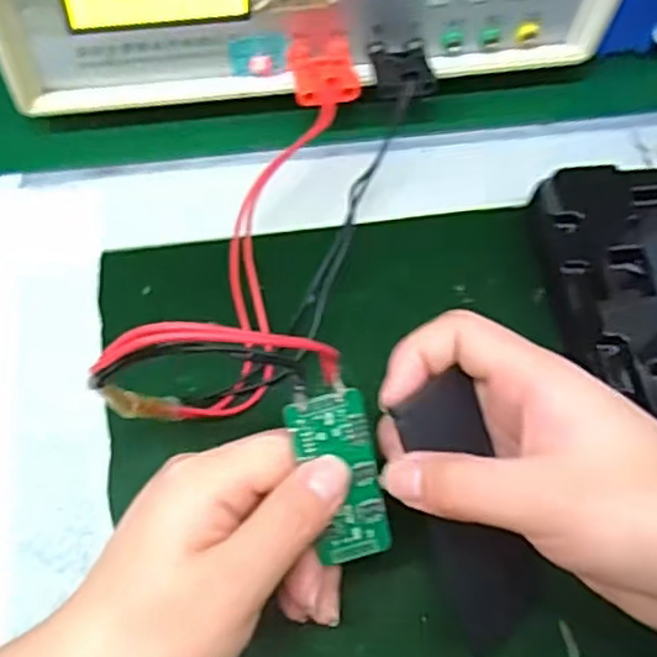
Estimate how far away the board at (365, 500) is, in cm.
24.1
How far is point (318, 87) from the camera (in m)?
0.27
